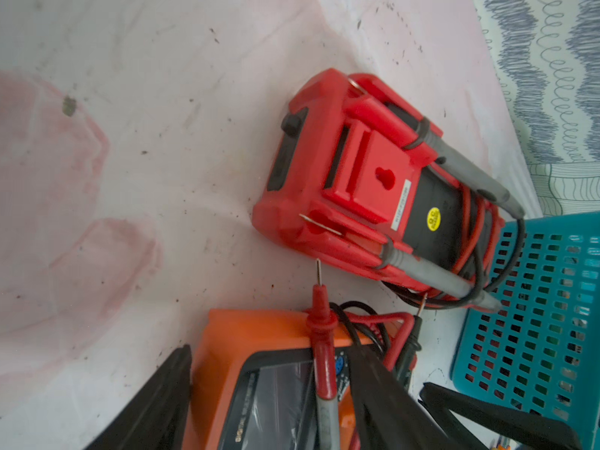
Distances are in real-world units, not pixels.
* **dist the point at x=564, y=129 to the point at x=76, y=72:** 55 cm
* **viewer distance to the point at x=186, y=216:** 11 cm
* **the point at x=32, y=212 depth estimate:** 8 cm
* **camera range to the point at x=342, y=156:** 11 cm
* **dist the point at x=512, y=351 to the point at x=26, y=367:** 39 cm
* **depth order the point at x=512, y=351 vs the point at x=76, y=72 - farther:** the point at x=512, y=351
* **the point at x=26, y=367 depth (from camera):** 8 cm
